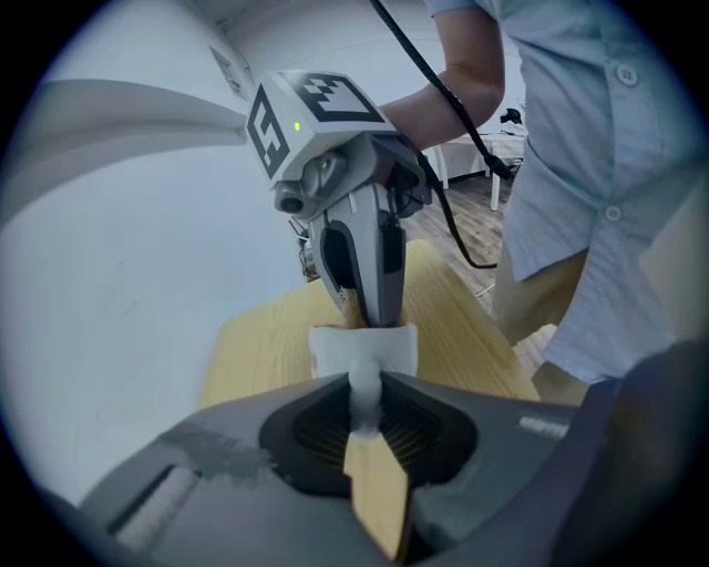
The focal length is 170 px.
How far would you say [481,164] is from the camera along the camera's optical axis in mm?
1859

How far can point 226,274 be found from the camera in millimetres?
534

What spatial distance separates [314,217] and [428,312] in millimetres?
193

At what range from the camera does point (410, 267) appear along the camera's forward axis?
11.84 inches

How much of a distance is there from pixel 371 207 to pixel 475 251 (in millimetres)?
1373

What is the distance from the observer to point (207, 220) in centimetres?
49.6

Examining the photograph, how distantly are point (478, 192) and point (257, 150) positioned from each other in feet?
8.204

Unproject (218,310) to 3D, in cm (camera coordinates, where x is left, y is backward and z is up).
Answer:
(45.2, -45.1, -8.2)

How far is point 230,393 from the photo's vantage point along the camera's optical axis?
0.829ft

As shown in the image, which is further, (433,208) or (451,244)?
(433,208)

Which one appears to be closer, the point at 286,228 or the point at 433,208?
the point at 286,228

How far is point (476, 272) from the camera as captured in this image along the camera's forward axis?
99.3 cm

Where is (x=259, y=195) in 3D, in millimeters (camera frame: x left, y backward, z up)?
(673, -973, 619)

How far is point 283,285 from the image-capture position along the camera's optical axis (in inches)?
36.11

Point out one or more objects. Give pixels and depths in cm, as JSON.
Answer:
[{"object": "handle", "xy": [362, 391], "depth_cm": 8.9}]

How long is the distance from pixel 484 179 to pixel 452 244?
174.6 cm

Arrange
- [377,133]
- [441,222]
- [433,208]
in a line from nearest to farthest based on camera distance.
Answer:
1. [377,133]
2. [441,222]
3. [433,208]

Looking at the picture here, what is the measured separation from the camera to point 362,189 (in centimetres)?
9.3
